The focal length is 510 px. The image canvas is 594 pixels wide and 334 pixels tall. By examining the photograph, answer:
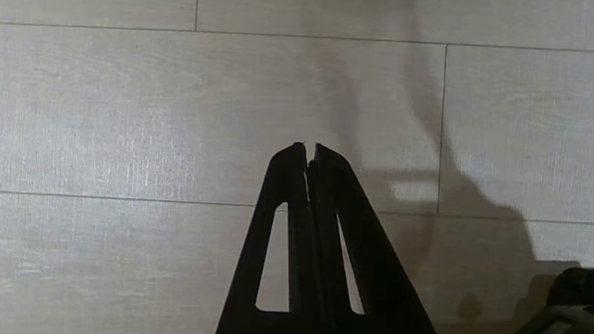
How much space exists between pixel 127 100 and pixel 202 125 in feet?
0.299

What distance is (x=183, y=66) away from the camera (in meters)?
0.575

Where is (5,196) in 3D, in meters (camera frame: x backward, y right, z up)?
(-0.561, -0.339, -0.033)

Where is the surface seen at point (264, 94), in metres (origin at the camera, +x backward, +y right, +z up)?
(-0.579, -0.038, 0.083)

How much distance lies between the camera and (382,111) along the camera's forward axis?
585 millimetres

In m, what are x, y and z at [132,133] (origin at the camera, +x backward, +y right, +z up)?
(-0.570, -0.190, 0.039)

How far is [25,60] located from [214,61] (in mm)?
220

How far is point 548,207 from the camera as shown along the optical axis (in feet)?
1.937

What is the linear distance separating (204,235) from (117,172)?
0.124 metres

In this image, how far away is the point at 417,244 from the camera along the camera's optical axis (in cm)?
58.3

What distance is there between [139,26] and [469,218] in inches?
17.23

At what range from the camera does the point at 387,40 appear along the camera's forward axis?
587 millimetres

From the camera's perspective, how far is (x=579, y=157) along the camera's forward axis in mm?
594

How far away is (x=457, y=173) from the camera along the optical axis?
1.925ft

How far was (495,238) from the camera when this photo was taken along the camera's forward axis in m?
0.587

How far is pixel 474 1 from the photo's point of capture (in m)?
0.592

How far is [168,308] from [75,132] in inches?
9.07

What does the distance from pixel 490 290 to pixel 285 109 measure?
0.313 m
